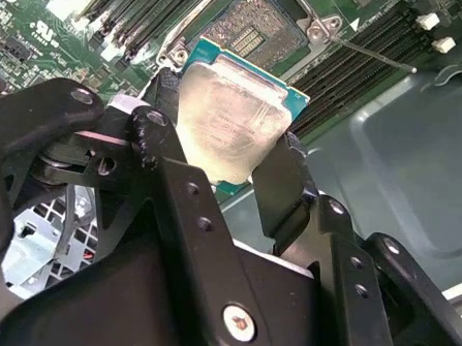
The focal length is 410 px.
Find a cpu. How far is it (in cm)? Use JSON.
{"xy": [232, 119], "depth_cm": 14.6}
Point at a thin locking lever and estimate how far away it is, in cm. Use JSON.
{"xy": [373, 54], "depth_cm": 25.8}
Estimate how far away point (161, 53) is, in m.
0.262
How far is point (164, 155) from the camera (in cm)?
9.8
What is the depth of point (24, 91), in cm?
9.4
